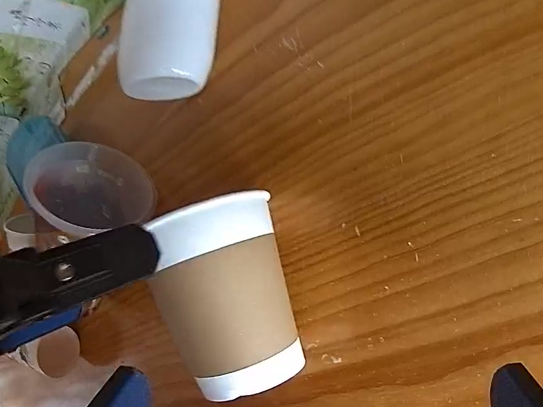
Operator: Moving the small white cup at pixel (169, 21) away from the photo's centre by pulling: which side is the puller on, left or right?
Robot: left
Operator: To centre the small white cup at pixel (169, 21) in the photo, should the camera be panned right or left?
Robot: left
